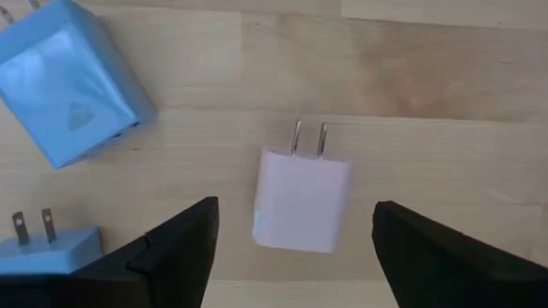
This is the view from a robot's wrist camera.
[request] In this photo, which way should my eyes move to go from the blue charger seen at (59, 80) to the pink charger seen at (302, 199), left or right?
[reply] right
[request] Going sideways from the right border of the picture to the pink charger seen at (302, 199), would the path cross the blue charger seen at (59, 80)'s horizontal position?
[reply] no
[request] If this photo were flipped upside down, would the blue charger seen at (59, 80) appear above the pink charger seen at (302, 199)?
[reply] no
